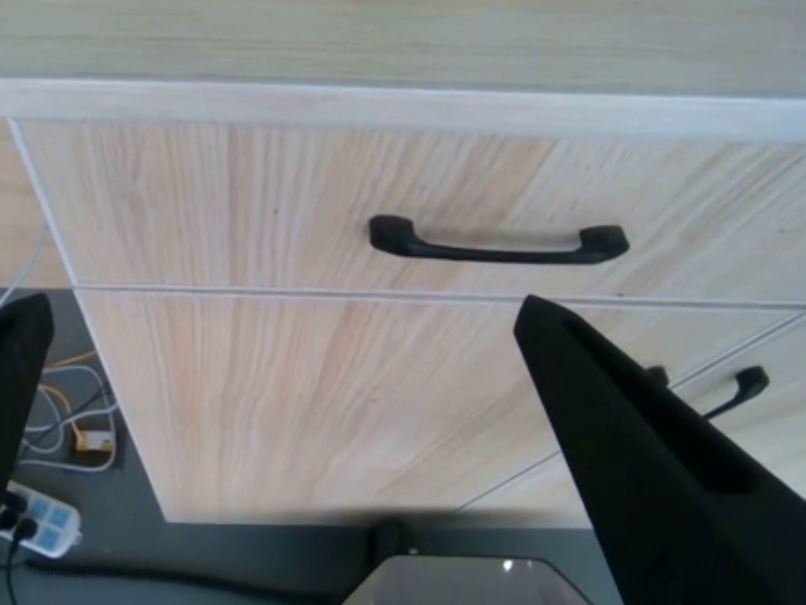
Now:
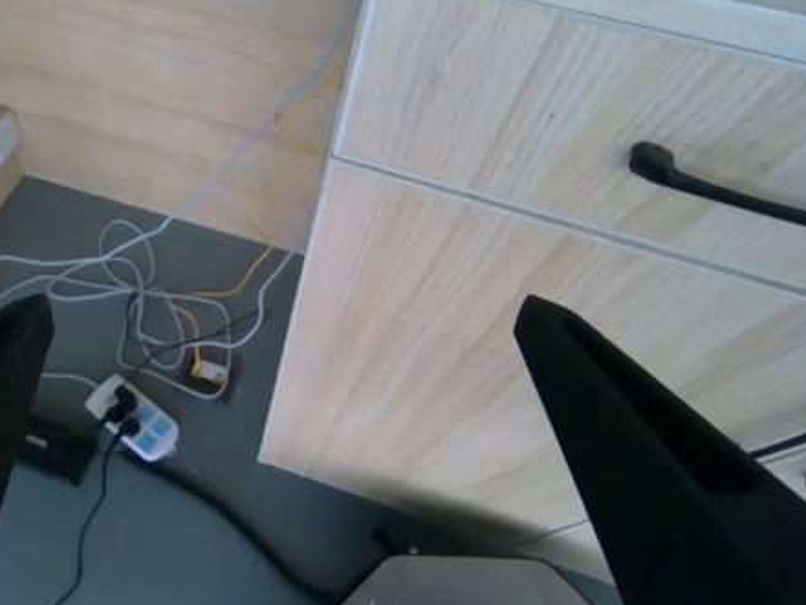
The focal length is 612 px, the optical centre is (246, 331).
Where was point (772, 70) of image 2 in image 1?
[464, 138]
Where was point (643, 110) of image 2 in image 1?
[362, 190]
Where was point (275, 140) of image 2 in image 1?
hidden
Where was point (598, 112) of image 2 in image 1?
[318, 200]
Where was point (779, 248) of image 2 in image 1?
[546, 274]
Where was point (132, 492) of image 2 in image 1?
[48, 598]
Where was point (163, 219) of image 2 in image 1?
[3, 292]
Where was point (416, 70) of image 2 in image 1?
[112, 199]
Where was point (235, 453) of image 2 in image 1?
[143, 519]
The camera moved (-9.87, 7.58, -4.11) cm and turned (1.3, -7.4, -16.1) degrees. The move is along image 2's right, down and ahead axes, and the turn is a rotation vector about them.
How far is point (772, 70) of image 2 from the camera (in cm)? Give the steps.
Match in image 1: (464, 138)
Lens distortion: small
Without the rotation = (464, 138) rotated by (-1.3, 7.4, 16.1) degrees = (602, 225)
Disparity in x = 602 - 772 = -170 px
Pixels from centre = 602 - 246 = 356 px
Depth = (focal length * move right - pixels from centre * move ahead) / disparity = (612 * (-9.87) - 356 * (-4.11)) / (-170) = (-6040.44 - (-1463.16)) / (-170) = -4577.28 / (-170) = 26.9 cm
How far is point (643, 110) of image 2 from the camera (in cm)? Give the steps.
Match in image 1: (362, 190)
Lens distortion: small
Without the rotation = (362, 190) rotated by (-1.3, 7.4, 16.1) degrees = (479, 250)
Disparity in x = 479 - 643 = -164 px
Pixels from centre = 479 - 246 = 233 px
Depth = (focal length * move right - pixels from centre * move ahead) / disparity = (612 * (-9.87) - 233 * (-4.11)) / (-164) = (-6040.44 - (-957.63)) / (-164) = -5082.81 / (-164) = 31.0 cm
